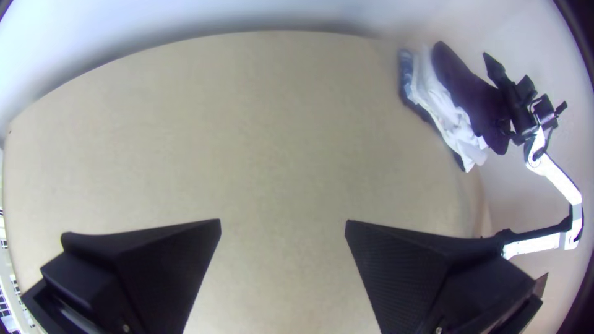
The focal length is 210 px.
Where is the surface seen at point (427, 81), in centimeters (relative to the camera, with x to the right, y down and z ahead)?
(32.6, -19.9, 36.5)

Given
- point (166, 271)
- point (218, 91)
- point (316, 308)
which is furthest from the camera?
point (218, 91)

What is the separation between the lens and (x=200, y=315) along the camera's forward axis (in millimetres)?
193

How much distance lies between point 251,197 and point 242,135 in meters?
0.083

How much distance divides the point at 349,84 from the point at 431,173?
265 mm

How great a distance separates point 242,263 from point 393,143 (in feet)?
1.090

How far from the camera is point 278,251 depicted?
0.245m

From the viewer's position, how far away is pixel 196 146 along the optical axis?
9.82 inches

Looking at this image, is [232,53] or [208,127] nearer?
[208,127]

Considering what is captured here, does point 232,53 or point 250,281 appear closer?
point 250,281

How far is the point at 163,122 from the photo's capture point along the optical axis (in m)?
0.243

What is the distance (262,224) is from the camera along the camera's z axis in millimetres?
249

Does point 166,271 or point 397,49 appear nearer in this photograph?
point 166,271

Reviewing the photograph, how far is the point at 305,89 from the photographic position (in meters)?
0.331

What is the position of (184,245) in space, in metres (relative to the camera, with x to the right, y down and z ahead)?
(-0.037, 0.028, 0.071)

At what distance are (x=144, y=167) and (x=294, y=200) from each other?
0.193 m

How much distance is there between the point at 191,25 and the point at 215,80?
0.280m

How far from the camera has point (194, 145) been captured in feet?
0.816

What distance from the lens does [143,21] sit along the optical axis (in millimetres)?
316

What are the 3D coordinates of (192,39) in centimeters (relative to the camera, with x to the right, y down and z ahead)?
(-15.3, -22.6, 29.4)

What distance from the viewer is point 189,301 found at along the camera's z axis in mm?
72

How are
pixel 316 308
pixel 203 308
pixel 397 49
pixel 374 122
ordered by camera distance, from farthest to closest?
pixel 397 49 > pixel 374 122 > pixel 316 308 > pixel 203 308

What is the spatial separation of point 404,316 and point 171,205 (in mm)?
240
